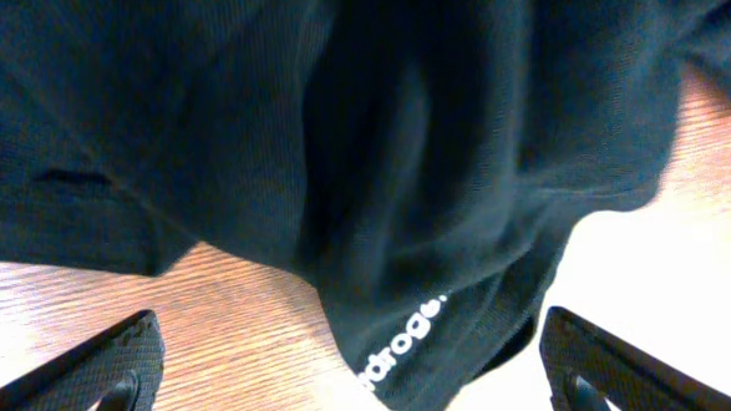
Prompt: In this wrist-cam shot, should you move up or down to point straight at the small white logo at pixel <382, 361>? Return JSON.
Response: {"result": "down"}

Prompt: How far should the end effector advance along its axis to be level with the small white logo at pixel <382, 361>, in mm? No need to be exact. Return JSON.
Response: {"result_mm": 17}

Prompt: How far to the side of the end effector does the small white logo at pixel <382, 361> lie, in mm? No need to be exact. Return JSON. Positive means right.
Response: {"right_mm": 9}

